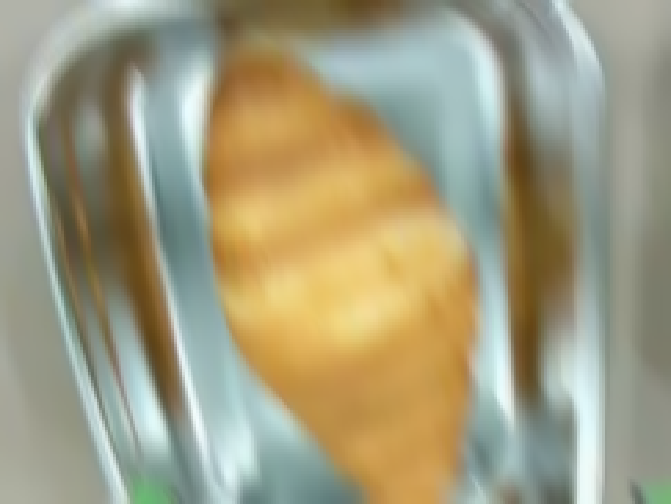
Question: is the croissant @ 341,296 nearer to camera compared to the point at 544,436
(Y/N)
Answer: Y.

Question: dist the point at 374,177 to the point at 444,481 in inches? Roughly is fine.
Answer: Estimated: 4 inches.

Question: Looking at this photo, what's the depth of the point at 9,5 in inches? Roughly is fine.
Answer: I'd say 8 inches.

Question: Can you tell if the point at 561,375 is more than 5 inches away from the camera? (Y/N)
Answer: Y.

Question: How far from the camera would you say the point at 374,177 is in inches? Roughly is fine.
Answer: 8 inches, roughly.

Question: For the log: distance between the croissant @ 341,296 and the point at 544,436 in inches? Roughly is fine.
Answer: It comes to 3 inches.

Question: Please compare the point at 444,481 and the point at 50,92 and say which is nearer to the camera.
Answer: The point at 50,92, I think.

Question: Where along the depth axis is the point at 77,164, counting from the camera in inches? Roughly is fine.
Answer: The point at 77,164 sits about 8 inches away.

